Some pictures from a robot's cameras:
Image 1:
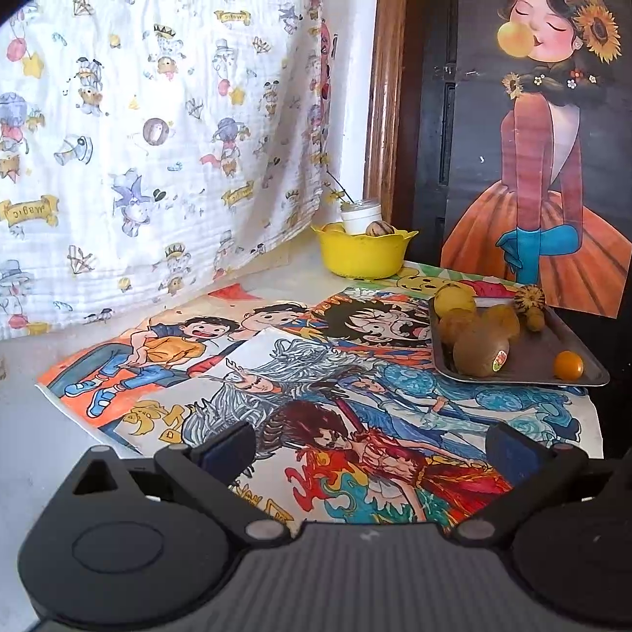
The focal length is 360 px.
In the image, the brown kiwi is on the right.
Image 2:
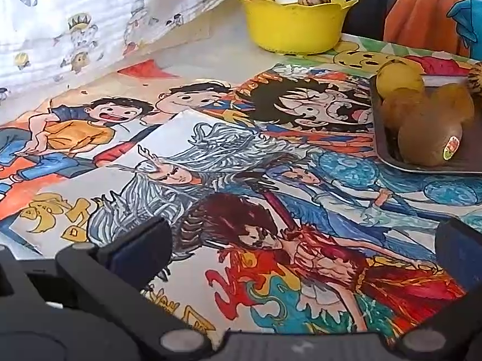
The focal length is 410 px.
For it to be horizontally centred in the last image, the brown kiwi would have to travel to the left.
